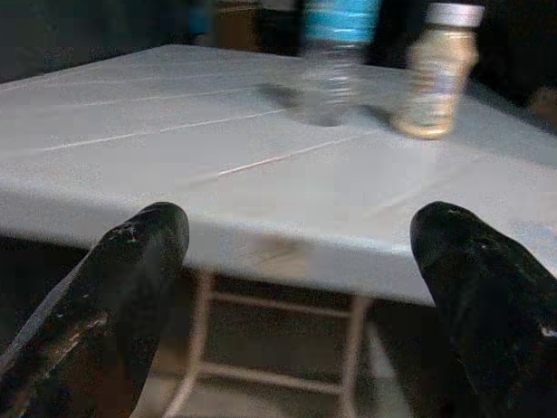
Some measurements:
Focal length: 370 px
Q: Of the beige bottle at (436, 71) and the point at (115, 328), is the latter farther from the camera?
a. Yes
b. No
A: b. No
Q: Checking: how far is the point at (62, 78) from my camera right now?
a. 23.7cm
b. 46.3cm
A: b. 46.3cm
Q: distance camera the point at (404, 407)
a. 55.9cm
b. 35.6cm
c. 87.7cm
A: c. 87.7cm
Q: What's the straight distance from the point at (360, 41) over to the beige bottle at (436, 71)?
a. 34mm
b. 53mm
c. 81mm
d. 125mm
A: c. 81mm
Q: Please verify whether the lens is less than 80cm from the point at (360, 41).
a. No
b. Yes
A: b. Yes
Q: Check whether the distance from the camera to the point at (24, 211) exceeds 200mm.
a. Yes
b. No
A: a. Yes
